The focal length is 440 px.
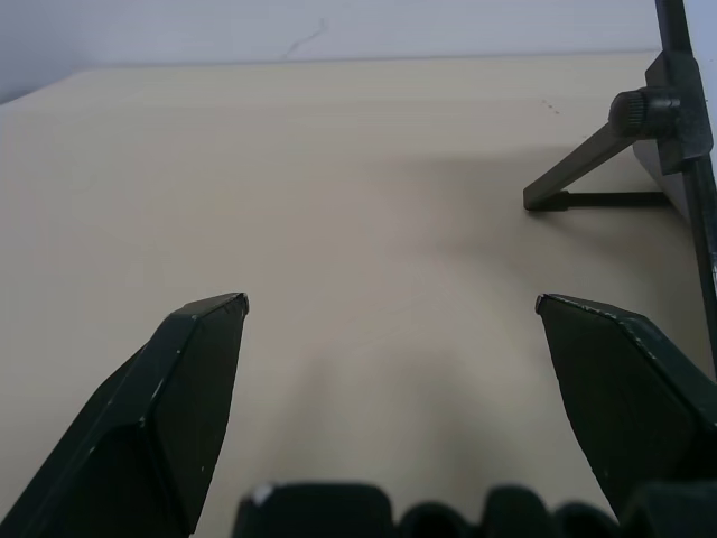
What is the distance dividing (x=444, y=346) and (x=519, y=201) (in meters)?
0.124

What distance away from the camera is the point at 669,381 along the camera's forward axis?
63mm

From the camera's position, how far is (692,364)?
6.6 centimetres

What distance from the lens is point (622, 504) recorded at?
0.070 metres

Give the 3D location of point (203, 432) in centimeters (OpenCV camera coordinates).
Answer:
(-2.6, 2.7, 7.2)

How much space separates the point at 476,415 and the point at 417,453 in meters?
0.021

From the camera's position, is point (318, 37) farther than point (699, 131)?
Yes

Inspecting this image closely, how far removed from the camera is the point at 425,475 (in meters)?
0.114

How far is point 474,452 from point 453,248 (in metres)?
0.111

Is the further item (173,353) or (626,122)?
(626,122)

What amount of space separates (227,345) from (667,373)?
7.6 centimetres

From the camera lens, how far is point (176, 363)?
0.066 metres

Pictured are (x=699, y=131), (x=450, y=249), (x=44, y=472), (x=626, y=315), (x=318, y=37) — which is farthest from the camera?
(x=318, y=37)

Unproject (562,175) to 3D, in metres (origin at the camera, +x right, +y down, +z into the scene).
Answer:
(0.090, -0.043, 0.191)

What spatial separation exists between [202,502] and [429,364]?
9.0 cm

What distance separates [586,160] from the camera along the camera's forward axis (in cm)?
17.5

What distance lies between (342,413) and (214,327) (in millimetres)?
63

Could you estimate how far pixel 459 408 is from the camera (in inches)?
5.13

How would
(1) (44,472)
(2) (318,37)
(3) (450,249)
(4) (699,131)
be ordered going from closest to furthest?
(1) (44,472) → (4) (699,131) → (3) (450,249) → (2) (318,37)

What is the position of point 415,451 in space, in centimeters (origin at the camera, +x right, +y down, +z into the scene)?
(1.5, 5.0, 12.1)

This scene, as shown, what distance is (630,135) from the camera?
14.0 centimetres

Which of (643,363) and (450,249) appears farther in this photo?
(450,249)

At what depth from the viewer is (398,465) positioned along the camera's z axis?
117 mm
